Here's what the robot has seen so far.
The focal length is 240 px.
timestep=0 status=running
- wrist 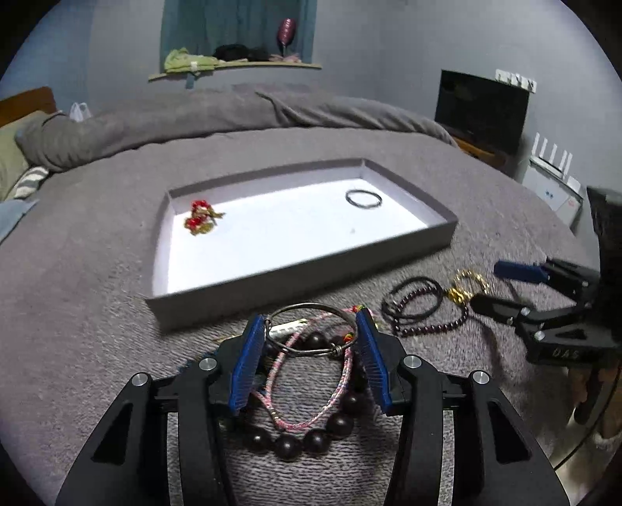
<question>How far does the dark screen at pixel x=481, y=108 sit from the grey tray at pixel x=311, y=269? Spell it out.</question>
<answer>One hundred sixty-seven centimetres.</answer>
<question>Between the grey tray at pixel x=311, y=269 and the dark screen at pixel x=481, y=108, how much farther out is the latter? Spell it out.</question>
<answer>Eighty-seven centimetres.</answer>
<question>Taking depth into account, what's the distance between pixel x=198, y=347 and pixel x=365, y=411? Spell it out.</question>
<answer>Eleven centimetres.</answer>
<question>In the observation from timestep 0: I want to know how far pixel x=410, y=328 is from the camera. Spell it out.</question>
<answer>Fifteen centimetres.</answer>
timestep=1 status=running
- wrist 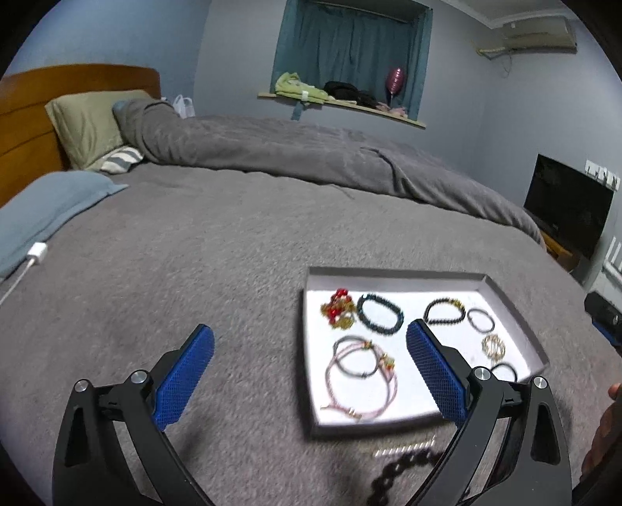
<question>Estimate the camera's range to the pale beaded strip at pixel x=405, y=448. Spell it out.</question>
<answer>Thirteen centimetres.</answer>
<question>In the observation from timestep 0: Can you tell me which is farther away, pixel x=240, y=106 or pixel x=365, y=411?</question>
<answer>Pixel x=240, y=106.</answer>
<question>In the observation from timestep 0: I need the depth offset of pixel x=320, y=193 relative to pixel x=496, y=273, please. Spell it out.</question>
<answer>Thirteen centimetres.</answer>
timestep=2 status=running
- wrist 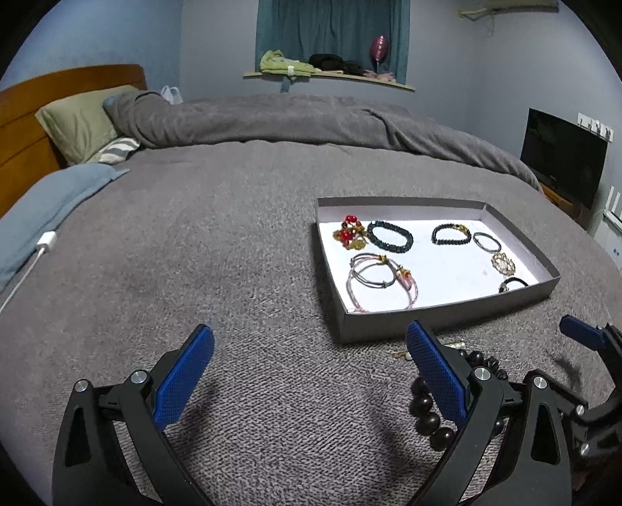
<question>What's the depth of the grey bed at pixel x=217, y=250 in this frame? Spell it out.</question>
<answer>Twenty-six centimetres.</answer>
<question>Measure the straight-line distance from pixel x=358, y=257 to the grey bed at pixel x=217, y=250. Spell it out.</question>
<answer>Sixteen centimetres.</answer>
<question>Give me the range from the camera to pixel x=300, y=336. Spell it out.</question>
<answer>Seventeen centimetres.</answer>
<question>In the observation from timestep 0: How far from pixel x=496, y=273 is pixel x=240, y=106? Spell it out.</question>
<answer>Seventy-eight centimetres.</answer>
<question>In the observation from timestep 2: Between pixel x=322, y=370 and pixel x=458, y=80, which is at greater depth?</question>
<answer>Pixel x=458, y=80.</answer>
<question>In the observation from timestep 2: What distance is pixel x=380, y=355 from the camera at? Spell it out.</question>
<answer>Sixteen centimetres.</answer>
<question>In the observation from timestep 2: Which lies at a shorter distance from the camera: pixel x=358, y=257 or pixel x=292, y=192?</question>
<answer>Pixel x=358, y=257.</answer>
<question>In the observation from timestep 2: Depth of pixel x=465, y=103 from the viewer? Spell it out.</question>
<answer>One hundred eighty-two centimetres.</answer>
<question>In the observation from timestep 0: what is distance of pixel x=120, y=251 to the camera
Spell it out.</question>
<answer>Twenty-one centimetres.</answer>
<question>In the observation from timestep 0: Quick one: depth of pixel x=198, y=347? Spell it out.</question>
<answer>Fourteen centimetres.</answer>
